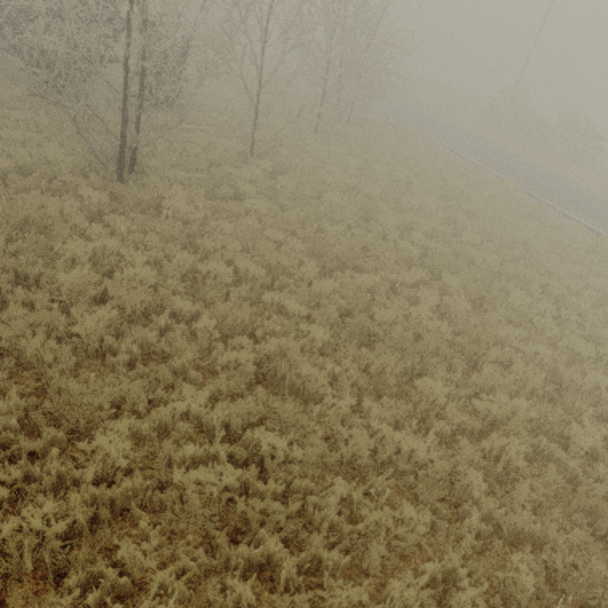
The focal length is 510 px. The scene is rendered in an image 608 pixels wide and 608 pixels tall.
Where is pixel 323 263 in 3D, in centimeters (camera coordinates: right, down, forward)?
(45, -82, 1061)

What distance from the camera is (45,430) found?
19.5 feet

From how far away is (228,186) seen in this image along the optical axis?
44.5ft

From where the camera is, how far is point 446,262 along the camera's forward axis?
1194cm

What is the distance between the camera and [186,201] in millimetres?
12367

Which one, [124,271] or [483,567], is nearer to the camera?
[483,567]

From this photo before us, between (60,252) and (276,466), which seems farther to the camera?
(60,252)

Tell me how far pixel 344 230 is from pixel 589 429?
7671 mm

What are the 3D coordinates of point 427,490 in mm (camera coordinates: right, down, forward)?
(1526, 2268, 6099)

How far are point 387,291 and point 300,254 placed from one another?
2.01 meters

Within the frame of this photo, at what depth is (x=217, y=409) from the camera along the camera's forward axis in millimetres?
6485

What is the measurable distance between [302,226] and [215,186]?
229cm

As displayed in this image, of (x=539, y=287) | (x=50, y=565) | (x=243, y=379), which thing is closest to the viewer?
(x=50, y=565)

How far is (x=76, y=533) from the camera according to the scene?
5199 millimetres

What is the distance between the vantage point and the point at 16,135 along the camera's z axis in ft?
42.7

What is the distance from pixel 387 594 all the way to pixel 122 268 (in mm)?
7104

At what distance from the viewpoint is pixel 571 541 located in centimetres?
565

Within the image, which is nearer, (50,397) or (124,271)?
(50,397)

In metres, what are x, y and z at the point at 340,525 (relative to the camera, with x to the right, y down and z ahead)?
(0.43, 2.41, 5.55)

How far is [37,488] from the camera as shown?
17.5 ft

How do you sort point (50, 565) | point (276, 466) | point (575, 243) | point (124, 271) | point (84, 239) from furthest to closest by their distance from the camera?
point (575, 243) → point (84, 239) → point (124, 271) → point (276, 466) → point (50, 565)

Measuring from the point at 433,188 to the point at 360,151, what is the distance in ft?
12.8

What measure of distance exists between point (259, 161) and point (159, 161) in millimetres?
2896
